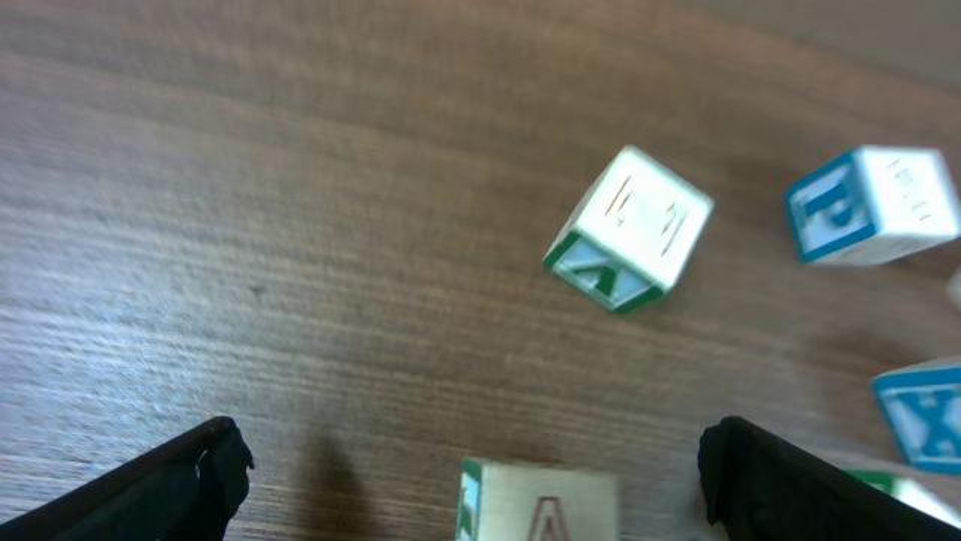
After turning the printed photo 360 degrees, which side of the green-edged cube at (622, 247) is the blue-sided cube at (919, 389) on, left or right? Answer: right
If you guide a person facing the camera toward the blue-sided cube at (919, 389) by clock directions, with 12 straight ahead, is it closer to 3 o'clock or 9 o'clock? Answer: 9 o'clock
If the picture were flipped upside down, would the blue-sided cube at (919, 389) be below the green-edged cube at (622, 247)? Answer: no
